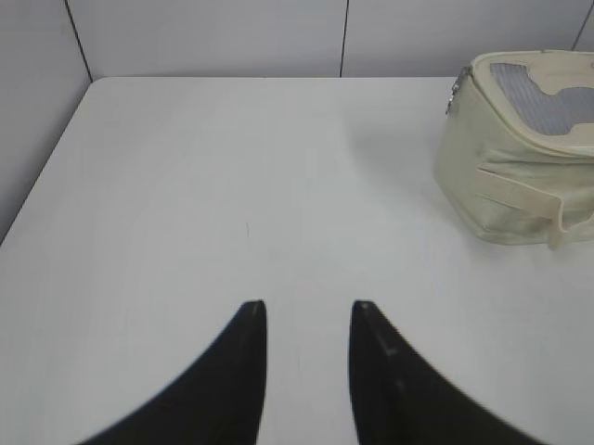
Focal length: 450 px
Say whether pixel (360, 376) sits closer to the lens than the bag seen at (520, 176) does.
yep

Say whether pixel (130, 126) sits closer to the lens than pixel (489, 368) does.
nope

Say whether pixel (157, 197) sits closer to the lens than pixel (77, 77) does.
yep

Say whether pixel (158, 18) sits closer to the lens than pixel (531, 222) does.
nope

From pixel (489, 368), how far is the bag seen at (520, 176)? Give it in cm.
approx 13.6 cm

